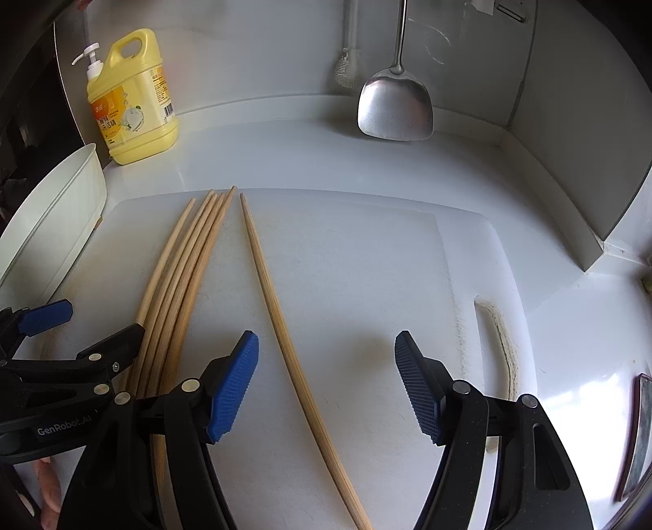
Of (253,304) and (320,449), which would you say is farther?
(253,304)

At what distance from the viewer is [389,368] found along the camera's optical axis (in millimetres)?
119

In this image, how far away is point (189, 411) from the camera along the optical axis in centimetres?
6.1

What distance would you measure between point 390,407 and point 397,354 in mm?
27

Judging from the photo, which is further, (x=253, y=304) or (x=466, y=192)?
(x=466, y=192)

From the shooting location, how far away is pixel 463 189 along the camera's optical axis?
8.84 inches

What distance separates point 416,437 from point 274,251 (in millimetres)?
137

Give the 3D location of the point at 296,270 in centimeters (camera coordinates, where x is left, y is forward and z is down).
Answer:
(1.9, 15.1, -0.5)

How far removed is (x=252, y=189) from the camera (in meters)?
0.200

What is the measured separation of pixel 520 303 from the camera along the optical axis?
0.459 feet

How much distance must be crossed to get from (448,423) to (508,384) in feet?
0.289

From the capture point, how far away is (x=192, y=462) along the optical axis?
0.140 ft

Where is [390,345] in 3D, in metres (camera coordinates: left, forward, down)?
(-0.033, 0.126, 0.035)

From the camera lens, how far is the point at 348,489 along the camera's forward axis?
8.4 cm

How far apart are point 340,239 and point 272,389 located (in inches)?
4.03

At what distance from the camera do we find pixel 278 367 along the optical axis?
119 millimetres

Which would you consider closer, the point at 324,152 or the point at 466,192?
the point at 466,192

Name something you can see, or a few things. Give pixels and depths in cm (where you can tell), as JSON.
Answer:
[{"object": "countertop", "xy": [571, 367]}, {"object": "board", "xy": [367, 265], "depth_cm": 15.4}]
